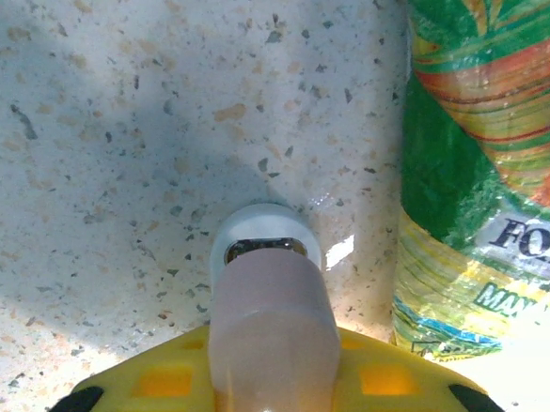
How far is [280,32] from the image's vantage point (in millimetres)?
83

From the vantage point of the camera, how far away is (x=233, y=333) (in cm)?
5.9

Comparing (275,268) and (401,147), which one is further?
(401,147)

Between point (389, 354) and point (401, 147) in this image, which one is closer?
point (389, 354)

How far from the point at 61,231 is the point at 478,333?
10.5 cm

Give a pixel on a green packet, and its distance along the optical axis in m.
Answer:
(474, 169), 0.075 m

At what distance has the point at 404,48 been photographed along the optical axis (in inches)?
3.49

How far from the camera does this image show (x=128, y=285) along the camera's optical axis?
93 millimetres

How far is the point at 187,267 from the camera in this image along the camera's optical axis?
0.10 meters

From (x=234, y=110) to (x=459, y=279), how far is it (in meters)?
0.07

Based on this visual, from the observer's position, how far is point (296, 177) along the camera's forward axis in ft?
0.30

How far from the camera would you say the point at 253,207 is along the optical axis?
9.0 centimetres

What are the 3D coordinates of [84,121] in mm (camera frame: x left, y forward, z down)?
(42, 81, -19)

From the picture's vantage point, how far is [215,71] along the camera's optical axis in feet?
0.27

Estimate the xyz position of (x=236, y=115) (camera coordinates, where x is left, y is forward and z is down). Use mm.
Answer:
(9, 86, -21)

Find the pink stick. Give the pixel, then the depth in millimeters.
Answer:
[267,329], 59 millimeters

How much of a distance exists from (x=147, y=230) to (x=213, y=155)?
0.03 meters

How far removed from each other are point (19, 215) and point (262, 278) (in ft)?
0.20
